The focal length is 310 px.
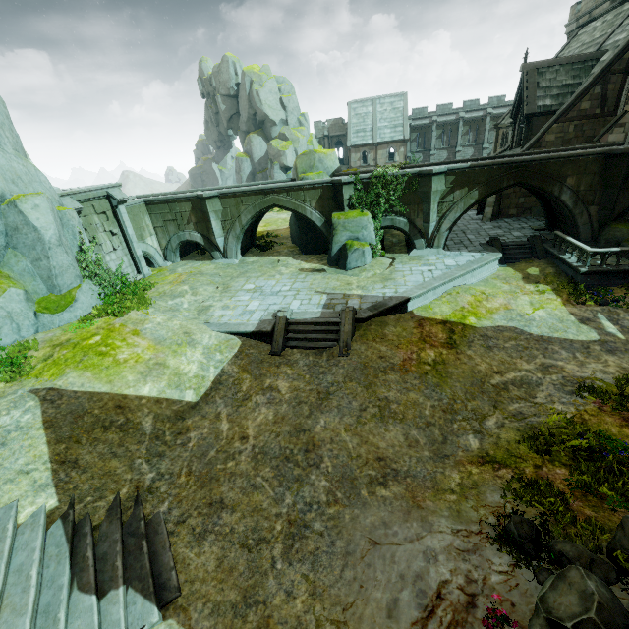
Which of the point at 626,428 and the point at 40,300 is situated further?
the point at 40,300

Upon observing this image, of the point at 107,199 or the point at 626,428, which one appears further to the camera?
the point at 107,199

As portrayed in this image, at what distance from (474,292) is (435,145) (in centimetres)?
4205

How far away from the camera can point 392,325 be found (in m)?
14.1

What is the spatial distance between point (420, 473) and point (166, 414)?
27.0 feet

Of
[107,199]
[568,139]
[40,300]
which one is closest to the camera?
[40,300]

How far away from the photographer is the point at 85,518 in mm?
7547

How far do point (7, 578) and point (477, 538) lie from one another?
376 inches

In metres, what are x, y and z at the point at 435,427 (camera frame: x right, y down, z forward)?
(3.90, 3.61, 10.09)

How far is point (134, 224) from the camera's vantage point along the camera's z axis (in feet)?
71.3

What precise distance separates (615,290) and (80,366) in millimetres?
23470

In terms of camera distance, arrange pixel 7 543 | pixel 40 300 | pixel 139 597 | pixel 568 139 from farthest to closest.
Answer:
pixel 568 139, pixel 40 300, pixel 7 543, pixel 139 597

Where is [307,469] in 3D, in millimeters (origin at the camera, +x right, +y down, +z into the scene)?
(-208, 4368, 8875)

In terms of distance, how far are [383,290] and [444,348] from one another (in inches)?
179

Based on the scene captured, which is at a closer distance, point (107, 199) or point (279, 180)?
point (107, 199)

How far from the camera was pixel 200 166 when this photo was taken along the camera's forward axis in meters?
65.9

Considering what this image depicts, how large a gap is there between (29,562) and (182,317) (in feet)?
32.9

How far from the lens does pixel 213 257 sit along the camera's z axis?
23.6 metres

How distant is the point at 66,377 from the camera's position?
10.7 meters

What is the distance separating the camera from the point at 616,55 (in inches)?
781

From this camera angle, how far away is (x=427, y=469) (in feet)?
28.6

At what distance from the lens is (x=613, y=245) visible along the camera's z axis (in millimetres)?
16953

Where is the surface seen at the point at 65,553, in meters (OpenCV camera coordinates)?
(-5.34, 5.13, 6.75)
